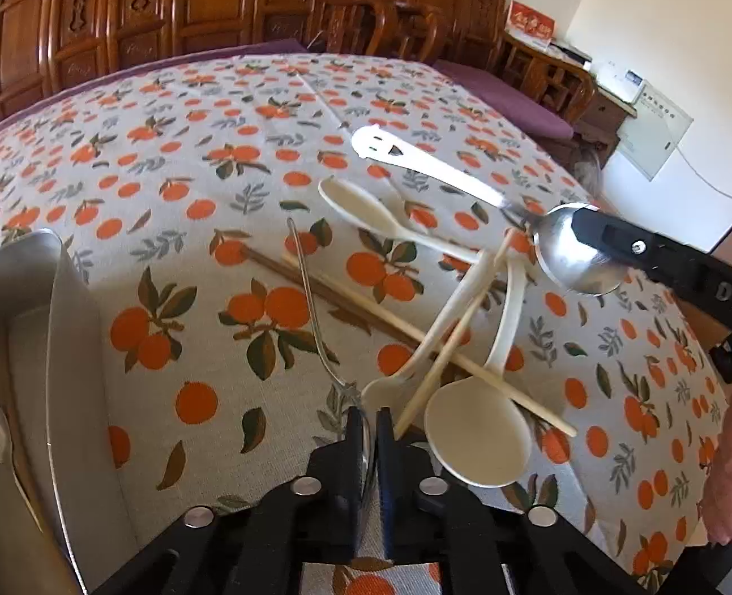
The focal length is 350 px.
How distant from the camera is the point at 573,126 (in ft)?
3.31

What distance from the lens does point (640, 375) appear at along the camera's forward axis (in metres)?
0.21

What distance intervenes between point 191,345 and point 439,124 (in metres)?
0.36

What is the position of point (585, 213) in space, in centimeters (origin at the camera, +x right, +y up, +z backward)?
(10.3, 4.2, -13.9)

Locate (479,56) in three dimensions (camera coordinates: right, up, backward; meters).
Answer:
(0.475, 1.047, -1.176)

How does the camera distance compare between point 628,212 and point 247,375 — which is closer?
point 247,375

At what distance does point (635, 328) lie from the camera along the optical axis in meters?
0.24

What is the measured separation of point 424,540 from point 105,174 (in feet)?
1.09

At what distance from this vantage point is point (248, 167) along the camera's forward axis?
25.2 centimetres

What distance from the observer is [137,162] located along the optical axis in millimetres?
239

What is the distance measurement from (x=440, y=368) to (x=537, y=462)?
75 mm

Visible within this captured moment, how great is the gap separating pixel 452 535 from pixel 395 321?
0.424 ft

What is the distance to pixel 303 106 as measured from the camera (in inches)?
13.42

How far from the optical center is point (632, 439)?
0.17 m

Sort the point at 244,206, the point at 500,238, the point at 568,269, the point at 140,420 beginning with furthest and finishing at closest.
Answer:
1. the point at 500,238
2. the point at 244,206
3. the point at 568,269
4. the point at 140,420

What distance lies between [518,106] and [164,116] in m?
0.95

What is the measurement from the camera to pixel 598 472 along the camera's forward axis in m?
0.15

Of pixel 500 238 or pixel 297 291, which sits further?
pixel 500 238

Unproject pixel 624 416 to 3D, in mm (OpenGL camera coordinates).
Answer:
(179, -77, -180)

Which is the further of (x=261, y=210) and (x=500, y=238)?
(x=500, y=238)

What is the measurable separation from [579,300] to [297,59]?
54.0 cm

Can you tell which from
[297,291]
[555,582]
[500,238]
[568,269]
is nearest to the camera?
[555,582]

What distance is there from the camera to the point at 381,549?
0.12 metres
